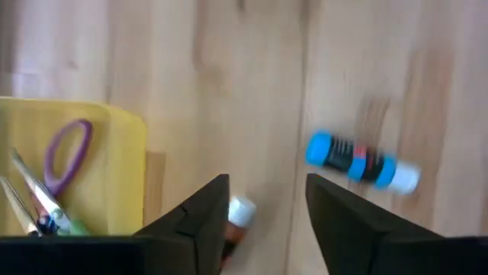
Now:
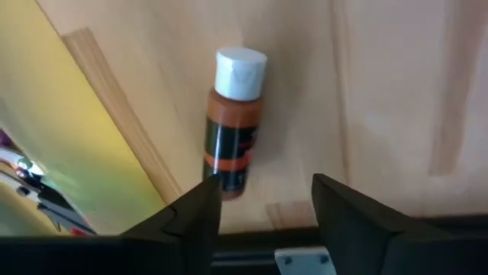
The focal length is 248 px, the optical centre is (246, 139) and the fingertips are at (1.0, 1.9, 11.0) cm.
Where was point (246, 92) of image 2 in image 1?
[240, 222]
